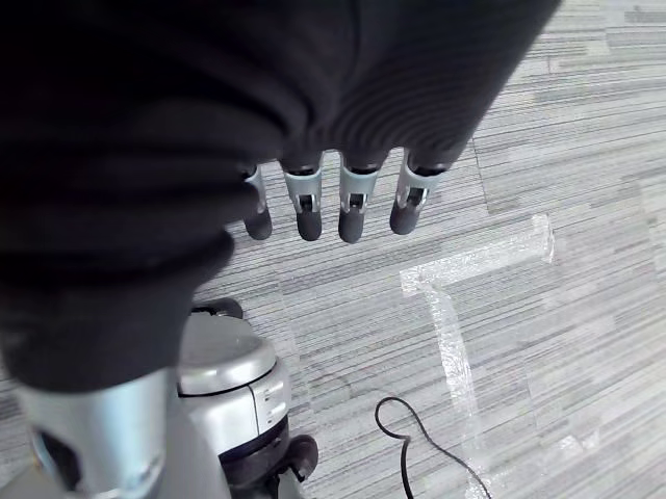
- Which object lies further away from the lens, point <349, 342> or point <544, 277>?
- Point <544, 277>
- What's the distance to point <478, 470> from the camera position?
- 26.8 inches
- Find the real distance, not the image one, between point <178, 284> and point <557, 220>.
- 35.6 inches
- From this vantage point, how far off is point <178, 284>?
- 2.6 inches
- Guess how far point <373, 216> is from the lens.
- 25.1 inches
